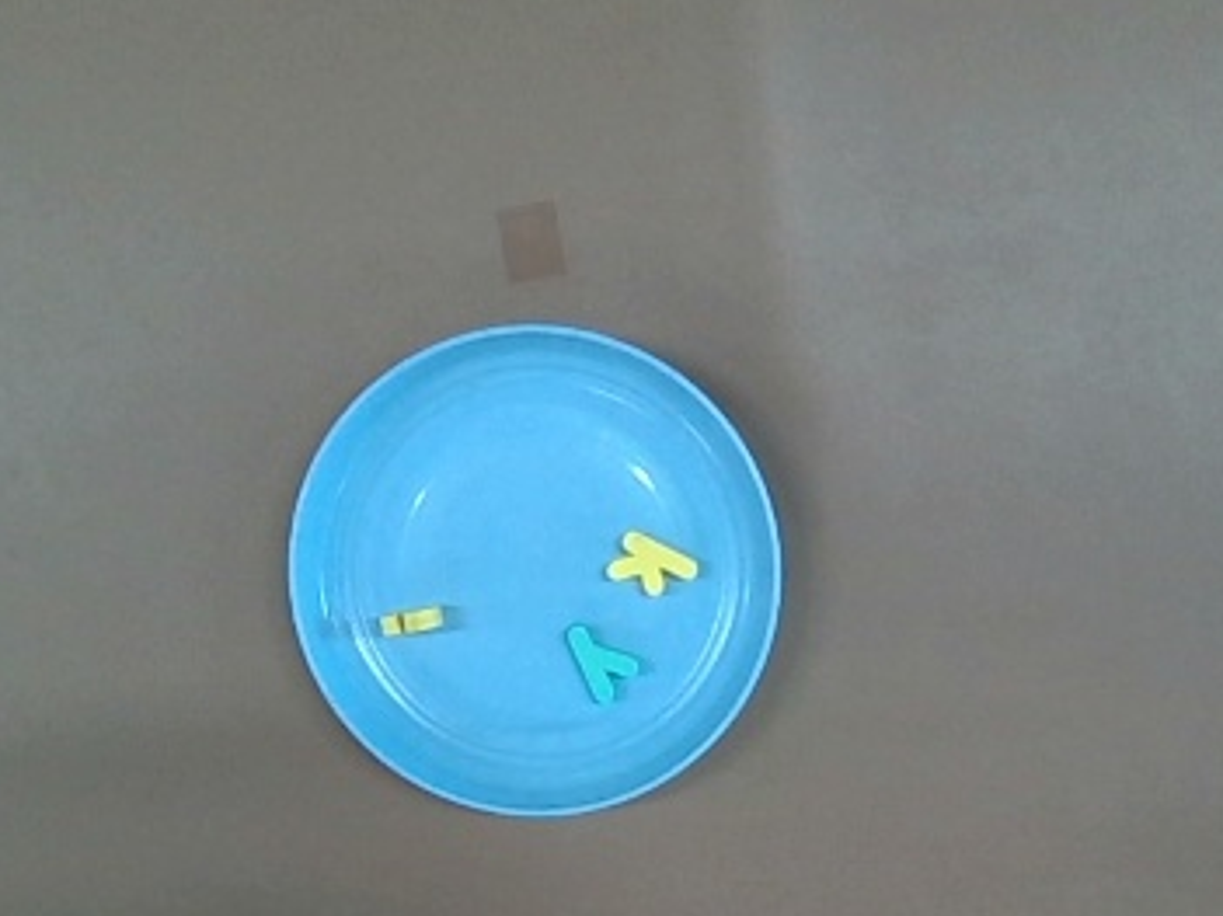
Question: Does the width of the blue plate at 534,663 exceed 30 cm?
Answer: No

